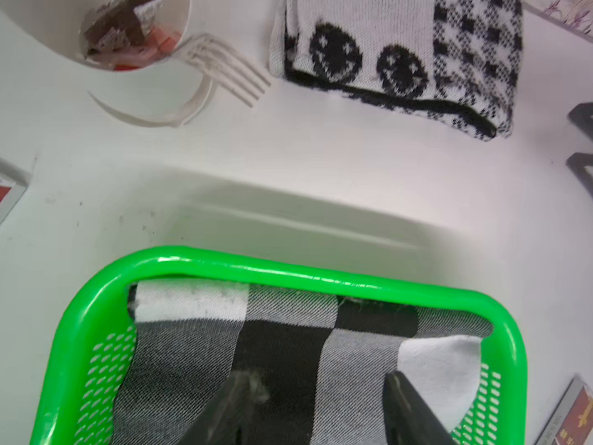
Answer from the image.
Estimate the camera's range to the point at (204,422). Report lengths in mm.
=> 72 mm.
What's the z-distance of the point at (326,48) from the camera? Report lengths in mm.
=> 290 mm.
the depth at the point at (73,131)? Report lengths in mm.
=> 286 mm.
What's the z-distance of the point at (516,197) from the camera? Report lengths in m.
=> 0.364 m.
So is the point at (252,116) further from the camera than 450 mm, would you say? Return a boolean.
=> False
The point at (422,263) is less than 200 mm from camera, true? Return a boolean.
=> False
